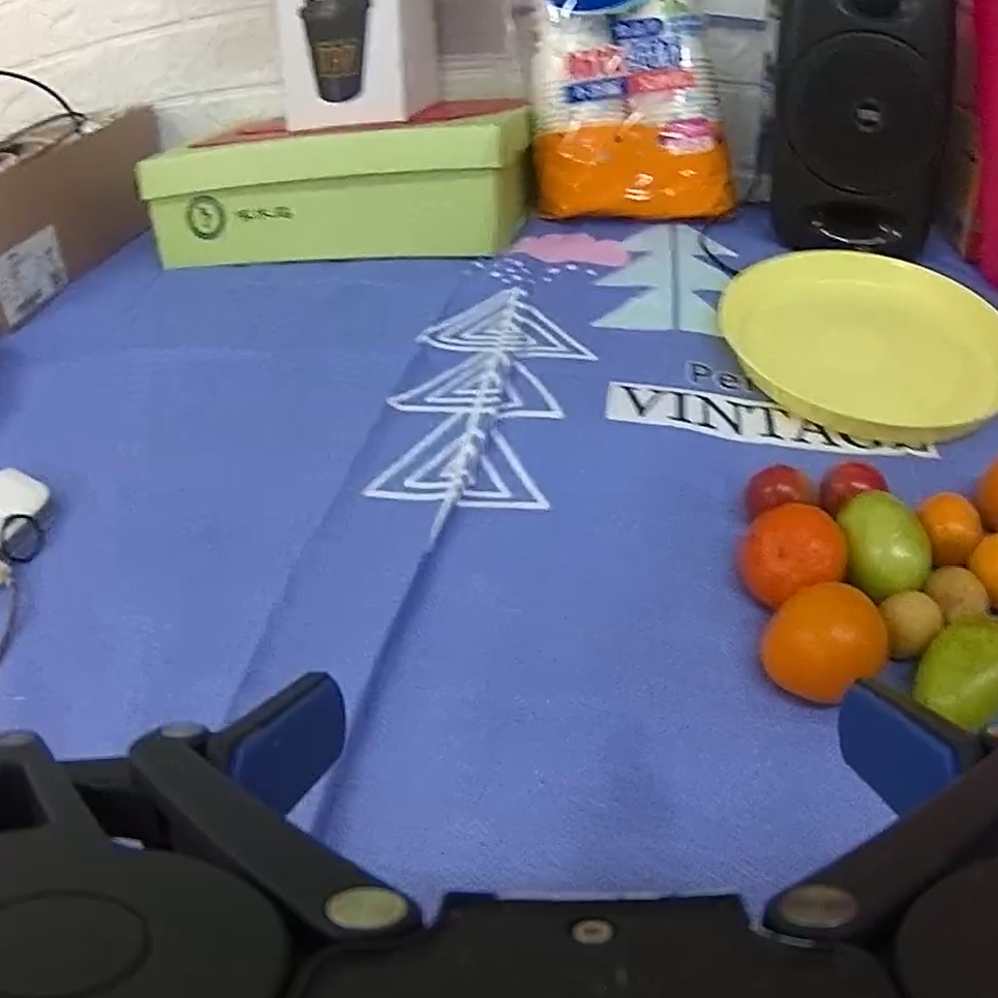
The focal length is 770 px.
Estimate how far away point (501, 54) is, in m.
0.563
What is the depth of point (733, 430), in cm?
38.2
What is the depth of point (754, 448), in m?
0.371
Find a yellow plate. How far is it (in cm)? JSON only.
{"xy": [862, 343], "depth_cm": 43.9}
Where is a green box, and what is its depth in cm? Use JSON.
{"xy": [419, 189], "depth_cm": 48.5}
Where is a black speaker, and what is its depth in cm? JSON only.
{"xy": [868, 21], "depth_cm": 42.0}
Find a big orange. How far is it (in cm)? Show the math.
Pixel: (827, 637)
Opposite edges: (770, 678), (875, 607)
Apparent size = √((875 − 770)² + (678 − 607)²) = 127 px
Actual size ≈ 4.4 cm
Depth = focal length × actual size / apparent size = 770 × 4.4 / 127 = 26.7 cm
